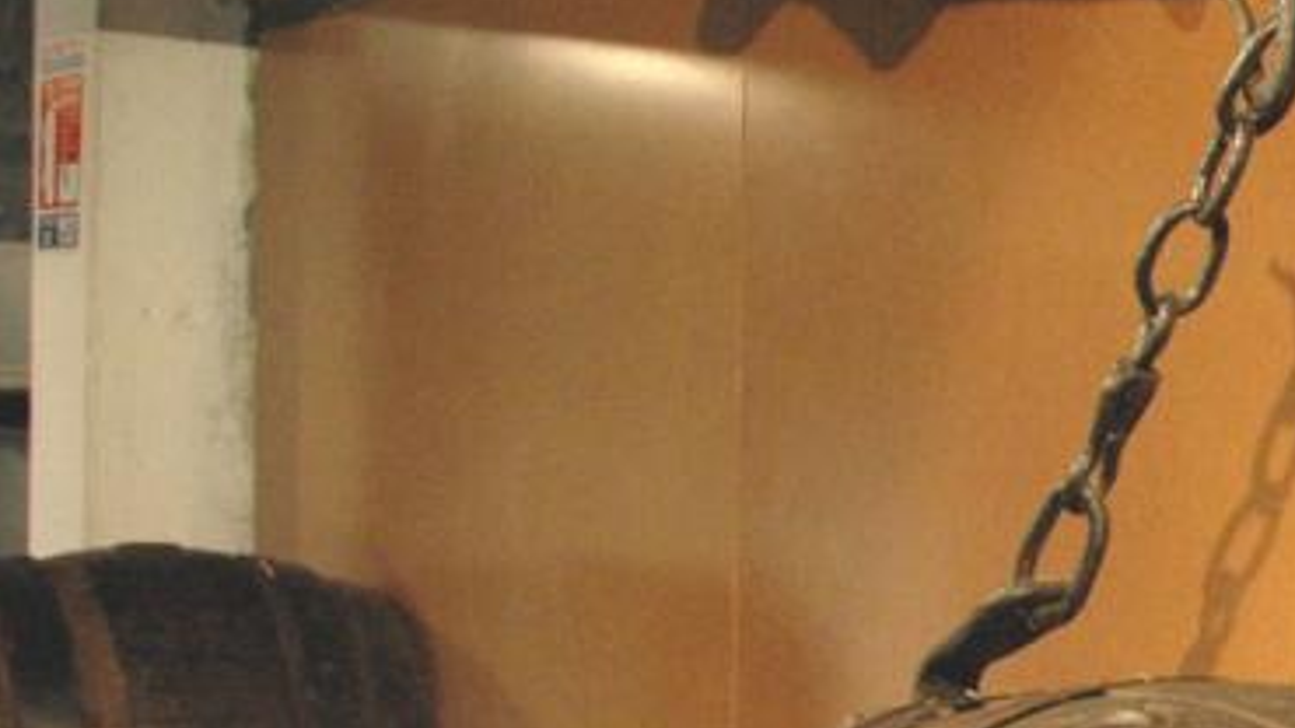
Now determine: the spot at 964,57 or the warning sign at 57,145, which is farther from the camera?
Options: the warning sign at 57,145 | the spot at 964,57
the warning sign at 57,145
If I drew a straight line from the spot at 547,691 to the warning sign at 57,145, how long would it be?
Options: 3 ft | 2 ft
3 ft
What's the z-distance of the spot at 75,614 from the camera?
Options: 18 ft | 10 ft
10 ft
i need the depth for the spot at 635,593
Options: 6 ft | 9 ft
9 ft
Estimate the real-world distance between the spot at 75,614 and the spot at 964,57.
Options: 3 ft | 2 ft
3 ft
